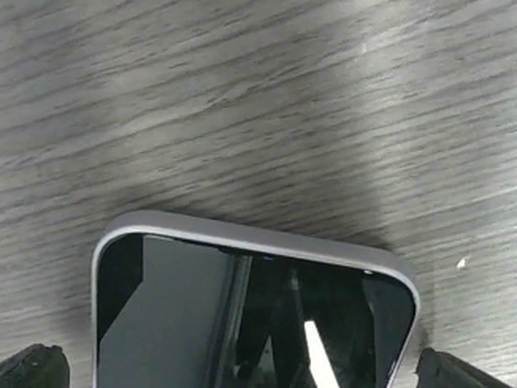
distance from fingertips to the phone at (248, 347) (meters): 0.005
